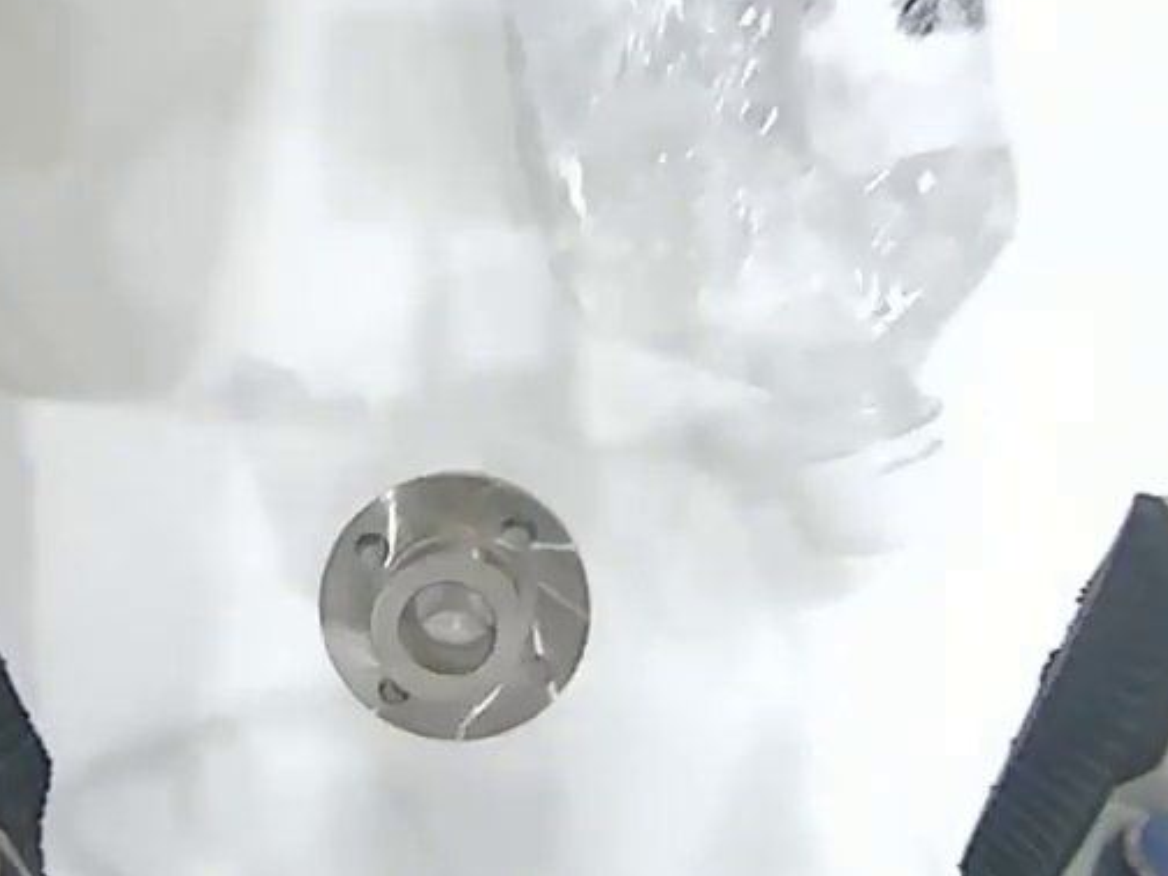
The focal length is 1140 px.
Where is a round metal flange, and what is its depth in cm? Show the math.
Pixel: (457, 603)
Endpoints: (318, 608), (589, 608)
Apparent size = 589 − 318 = 271 px
Real size ≈ 5.7 cm
Depth = focal length × real size ÷ apparent size = 1140 × 5.7 ÷ 271 = 24.0 cm
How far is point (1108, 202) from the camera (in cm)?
23.2
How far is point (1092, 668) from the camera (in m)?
0.092
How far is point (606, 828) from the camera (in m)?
0.251
